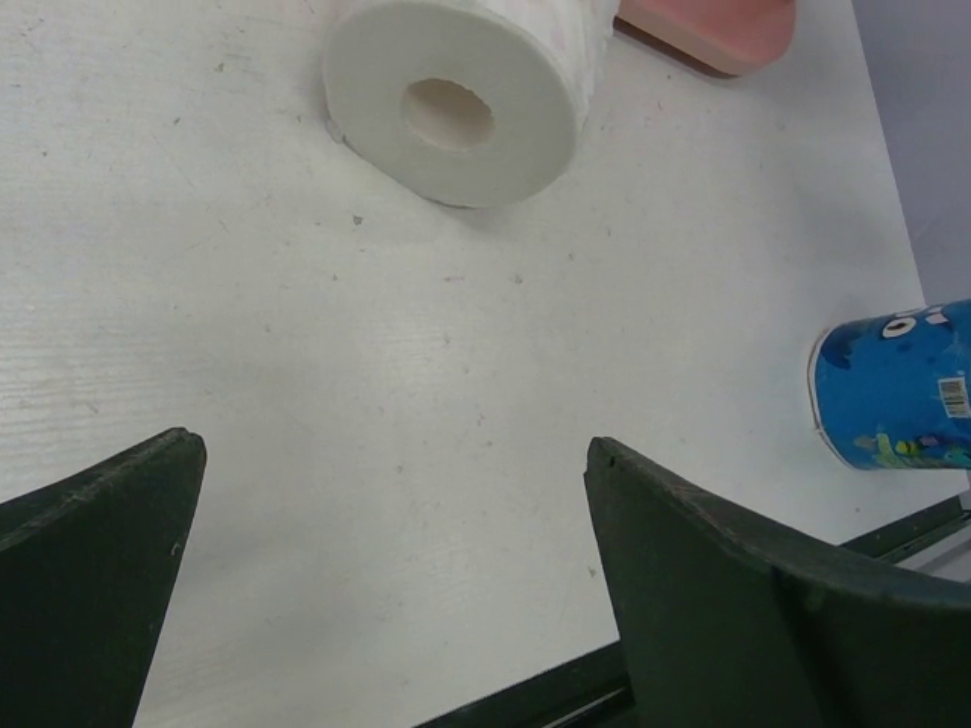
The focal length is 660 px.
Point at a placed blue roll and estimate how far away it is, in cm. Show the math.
Location: (933, 395)
Edges: (916, 309), (946, 467)
Apparent span = √((946 − 916)² + (467 − 309)²) = 161 px
Actual span ≈ 10.4 cm
Distance from the camera = focal length × actual span / apparent span = 660 × 10.4 / 161 = 42.6 cm
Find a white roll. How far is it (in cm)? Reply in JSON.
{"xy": [458, 76], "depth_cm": 24.6}
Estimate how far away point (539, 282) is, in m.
0.35
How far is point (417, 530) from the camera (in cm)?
28.9
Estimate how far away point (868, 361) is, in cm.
43.8
